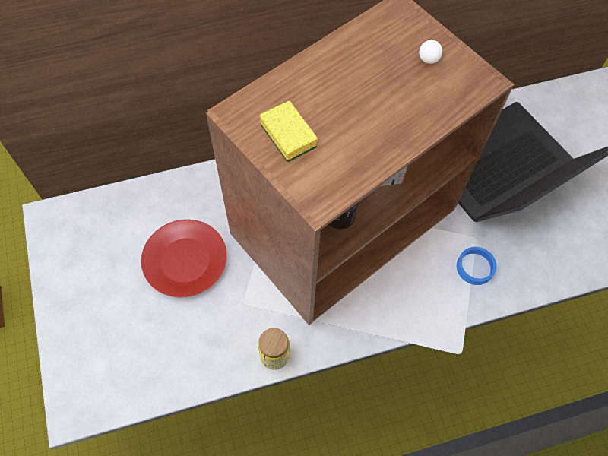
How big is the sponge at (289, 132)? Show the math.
Physical size: about 10.0 cm
Edge pixels: (272, 108), (304, 153)
Size in pixels = sqrt((304 - 272)^2 + (153 - 108)^2) = 55 px
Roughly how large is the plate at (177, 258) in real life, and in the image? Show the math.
Physical size: about 20.4 cm
Edge pixels: (141, 258), (226, 258)
Size in pixels = 226 - 141 = 85 px
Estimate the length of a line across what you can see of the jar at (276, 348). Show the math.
Physical size: about 6.5 cm
Edge pixels: (258, 348), (289, 348)
Size in pixels = 289 - 258 = 31 px
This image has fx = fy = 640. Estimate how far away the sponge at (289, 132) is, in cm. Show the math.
Depth = focal length * physical size / size in pixels = 640 * 10.0 / 55 = 116.4 cm
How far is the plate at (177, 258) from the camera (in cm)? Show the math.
Depth = focal length * physical size / size in pixels = 640 * 20.4 / 85 = 153.6 cm
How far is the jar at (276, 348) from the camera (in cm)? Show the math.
Depth = focal length * physical size / size in pixels = 640 * 6.5 / 31 = 134.2 cm
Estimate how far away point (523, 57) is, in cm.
195.7
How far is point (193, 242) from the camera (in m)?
1.59
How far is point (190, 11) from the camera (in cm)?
142.6
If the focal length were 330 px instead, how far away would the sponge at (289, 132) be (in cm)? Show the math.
Depth = focal length * physical size / size in pixels = 330 * 10.0 / 55 = 60.0 cm
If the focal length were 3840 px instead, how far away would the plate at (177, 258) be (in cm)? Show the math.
Depth = focal length * physical size / size in pixels = 3840 * 20.4 / 85 = 921.6 cm
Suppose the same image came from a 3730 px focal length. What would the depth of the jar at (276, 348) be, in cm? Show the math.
Depth = focal length * physical size / size in pixels = 3730 * 6.5 / 31 = 782.1 cm
